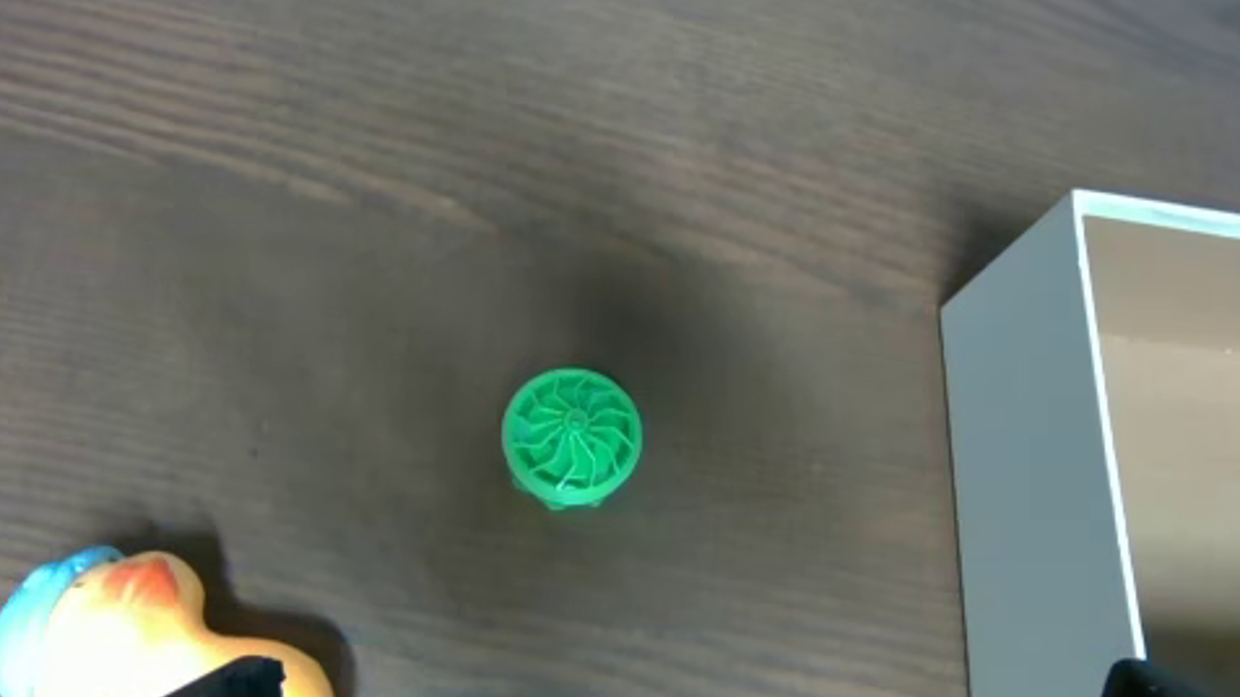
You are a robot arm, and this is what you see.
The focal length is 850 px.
Q: Which of the green round toy at (573, 430) and the box is at the greater distance from the camera?
1: the green round toy
2: the box
A: 2: the box
Q: Ignore everything else; how wide is the green round toy at (573, 430)?
1: 2.3 centimeters
2: 3.5 centimeters
3: 5.2 centimeters
A: 3: 5.2 centimeters
